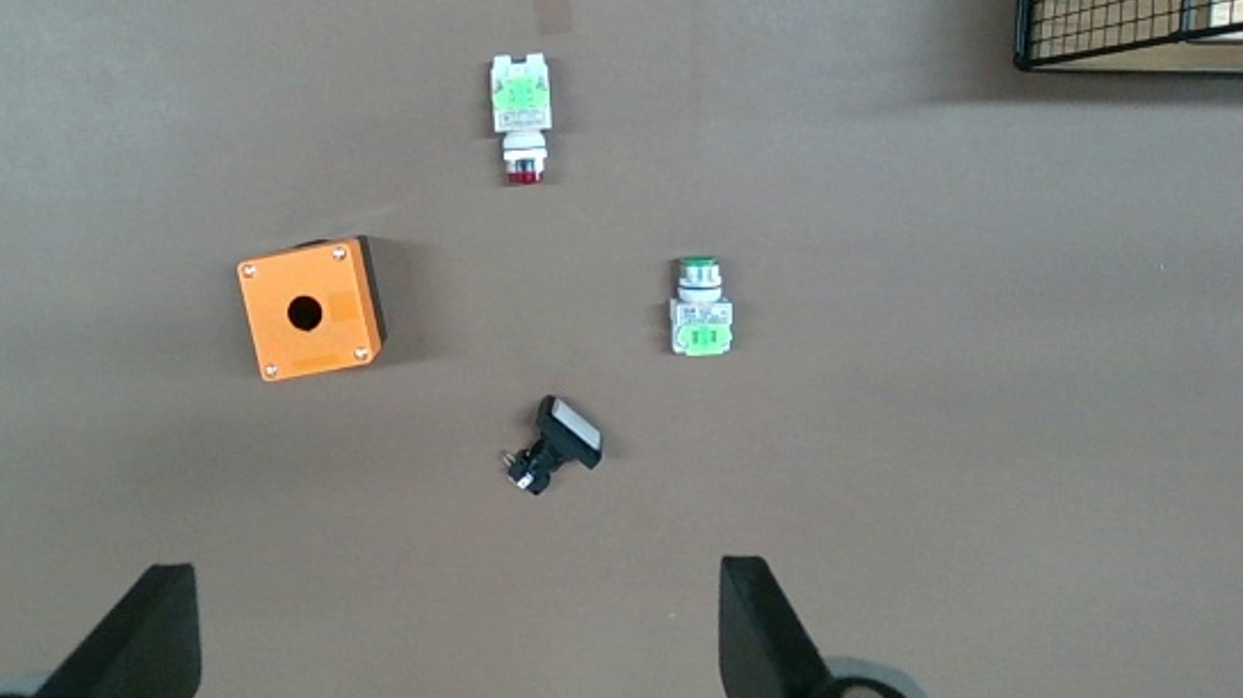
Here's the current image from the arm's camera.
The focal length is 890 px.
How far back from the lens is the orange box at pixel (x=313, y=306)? Approximately 56 cm
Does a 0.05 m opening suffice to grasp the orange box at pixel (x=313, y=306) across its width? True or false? False
